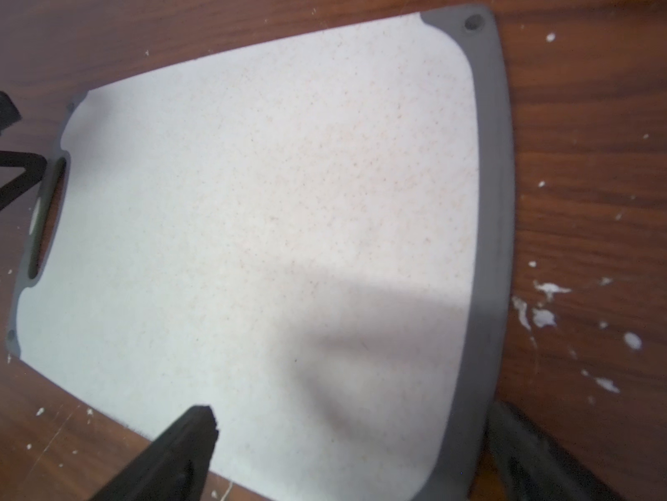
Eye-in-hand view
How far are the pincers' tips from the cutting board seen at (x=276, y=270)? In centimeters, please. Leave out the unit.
7.1

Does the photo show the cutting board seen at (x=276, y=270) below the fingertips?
no

